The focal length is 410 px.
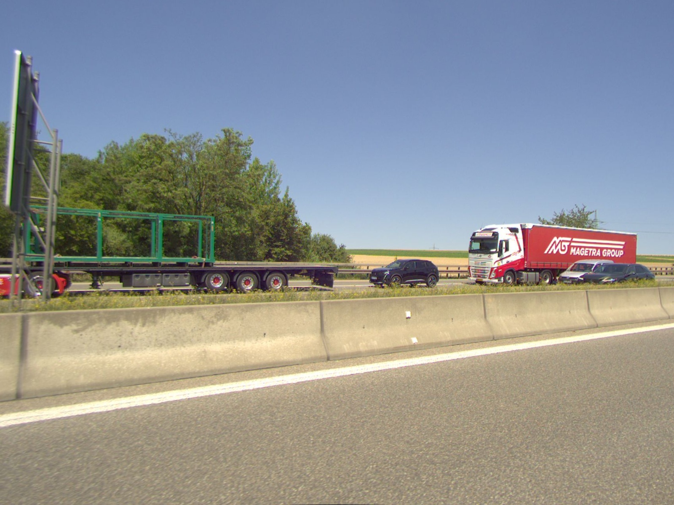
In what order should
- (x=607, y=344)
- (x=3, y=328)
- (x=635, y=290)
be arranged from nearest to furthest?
(x=3, y=328)
(x=607, y=344)
(x=635, y=290)

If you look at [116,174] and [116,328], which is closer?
[116,328]

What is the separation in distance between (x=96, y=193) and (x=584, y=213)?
56.7 meters

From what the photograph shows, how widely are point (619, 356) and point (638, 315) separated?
5.46 m

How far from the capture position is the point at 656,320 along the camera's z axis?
10.1 m

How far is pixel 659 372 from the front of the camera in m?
5.53

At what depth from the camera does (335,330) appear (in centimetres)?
622

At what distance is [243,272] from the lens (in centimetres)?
1763

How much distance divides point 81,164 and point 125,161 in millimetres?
6441

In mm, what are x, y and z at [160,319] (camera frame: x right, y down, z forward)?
(-2124, 773, 5010)

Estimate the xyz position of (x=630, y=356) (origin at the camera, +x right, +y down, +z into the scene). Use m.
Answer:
(4.59, 1.56, 6.44)

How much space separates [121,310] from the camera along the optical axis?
4837 mm

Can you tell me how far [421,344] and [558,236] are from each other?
26440 mm

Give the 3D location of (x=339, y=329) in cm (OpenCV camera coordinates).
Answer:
(3, 111, 624)

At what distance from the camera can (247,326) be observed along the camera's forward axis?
5.51 m

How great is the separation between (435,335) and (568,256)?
89.0 ft

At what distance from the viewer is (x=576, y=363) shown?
19.2 feet

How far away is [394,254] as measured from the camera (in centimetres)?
6726

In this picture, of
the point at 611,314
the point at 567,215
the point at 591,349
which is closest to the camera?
the point at 591,349

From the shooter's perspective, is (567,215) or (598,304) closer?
(598,304)

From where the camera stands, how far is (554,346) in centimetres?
706

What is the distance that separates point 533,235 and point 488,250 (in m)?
4.14

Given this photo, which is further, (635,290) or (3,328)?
(635,290)
